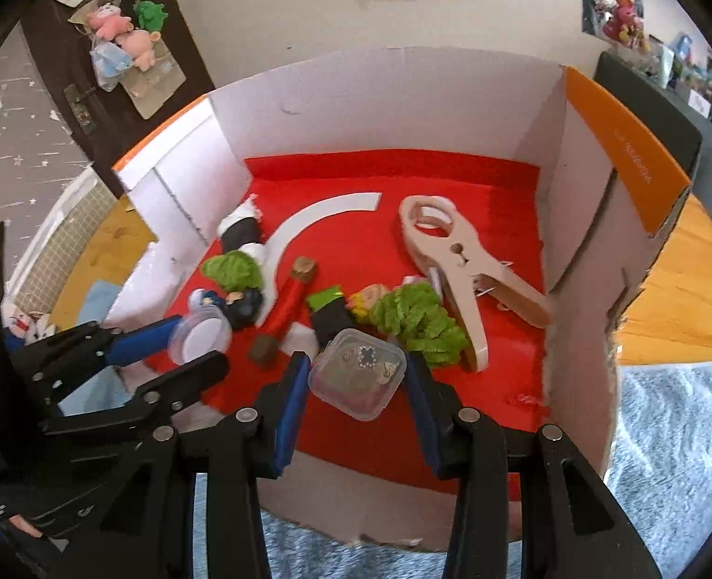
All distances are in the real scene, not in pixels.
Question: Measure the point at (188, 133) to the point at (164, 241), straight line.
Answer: about 9.0cm

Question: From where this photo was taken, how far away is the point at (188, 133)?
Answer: about 17.8cm

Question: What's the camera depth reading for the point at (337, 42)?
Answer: about 85.0cm

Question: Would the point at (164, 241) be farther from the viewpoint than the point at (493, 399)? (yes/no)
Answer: yes

